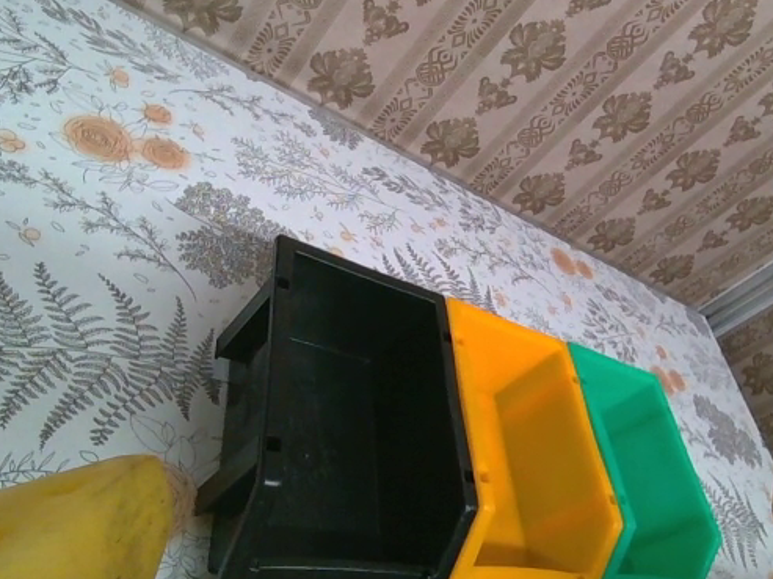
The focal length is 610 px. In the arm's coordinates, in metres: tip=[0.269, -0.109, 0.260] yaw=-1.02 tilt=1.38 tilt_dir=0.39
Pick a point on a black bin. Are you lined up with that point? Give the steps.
Black bin: at (347, 410)
Going straight down, the gripper lands: below the image
Error right in the image ≈ 0.097 m
Error up in the image ≈ 0.188 m
Image right, in the arm's axes = (cos(yaw), sin(yaw)) = (cos(-1.02), sin(-1.02)) = (0.523, -0.852)
Image up, in the arm's axes = (-sin(yaw), cos(yaw)) = (0.852, 0.523)
Move = error right · image right + error up · image up = 0.097 · (0.523, -0.852) + 0.188 · (0.852, 0.523) = (0.211, 0.016) m
Goal = tip + move = (0.269, -0.109) + (0.211, 0.016) = (0.480, -0.093) m
Distance to move = √(0.211² + 0.016²) = 0.212 m
Lined up (within 0.02 m)? 0.212 ≥ 0.02, so no
